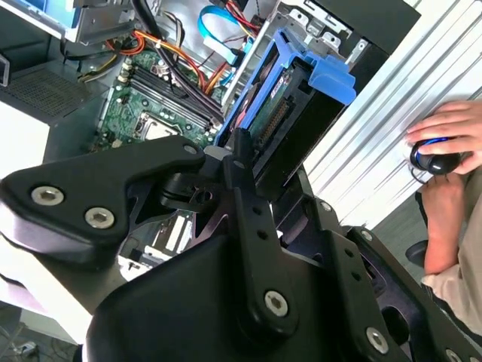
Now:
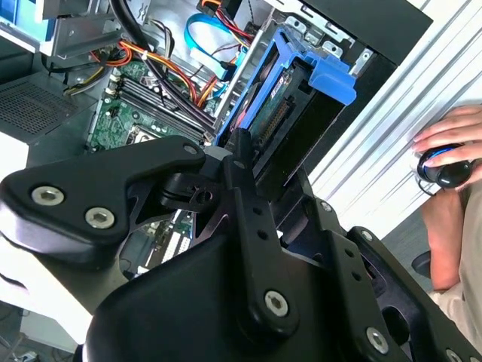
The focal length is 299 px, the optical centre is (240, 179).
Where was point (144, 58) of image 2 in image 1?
[157, 46]
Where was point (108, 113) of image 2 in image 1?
[119, 100]
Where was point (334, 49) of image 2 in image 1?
[332, 39]
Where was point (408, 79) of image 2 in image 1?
[402, 72]
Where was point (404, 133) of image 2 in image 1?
[398, 124]
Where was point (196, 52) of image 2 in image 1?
[209, 39]
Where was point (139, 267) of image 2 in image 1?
[147, 246]
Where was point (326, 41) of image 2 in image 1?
[326, 32]
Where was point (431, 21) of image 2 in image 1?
[420, 16]
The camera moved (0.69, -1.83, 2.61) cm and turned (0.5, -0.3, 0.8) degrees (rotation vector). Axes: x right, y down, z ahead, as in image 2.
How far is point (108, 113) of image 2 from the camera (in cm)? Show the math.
Match in image 1: (119, 100)
Lens distortion: small
With the camera's turn undone = (119, 100) rotated by (-0.5, 0.3, -0.8) degrees = (120, 105)
Shift in x = 120 - 108 = 12 px
Pixels from centre = 120 - 240 = -120 px
Depth = (focal length * move right - pixels from centre * move ahead) / shift = (299 * 0.69 - (-120) * 2.61) / 12 = (206.31 - (-313.2)) / 12 = 519.51 / 12 = 43.3 cm
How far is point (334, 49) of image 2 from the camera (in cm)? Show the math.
Match in image 1: (332, 39)
Lens distortion: small
With the camera's turn undone = (332, 39) rotated by (-0.5, 0.3, -0.8) degrees = (331, 41)
Shift in y = 41 - 49 = -8 px, too small to triangulate
Depth by eye ~ 23.4 cm
